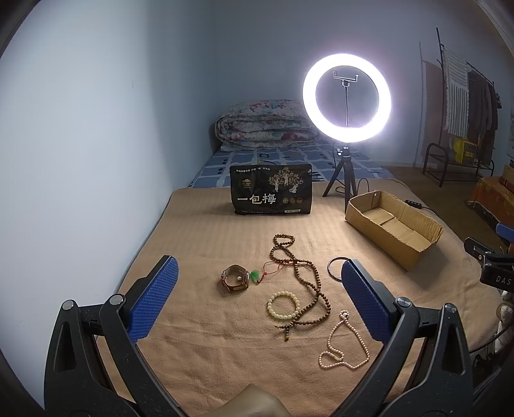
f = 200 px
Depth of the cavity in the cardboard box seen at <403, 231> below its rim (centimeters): 5.8 centimetres
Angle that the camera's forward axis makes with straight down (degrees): 59 deg
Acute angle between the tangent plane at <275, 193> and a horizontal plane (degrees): 74 deg
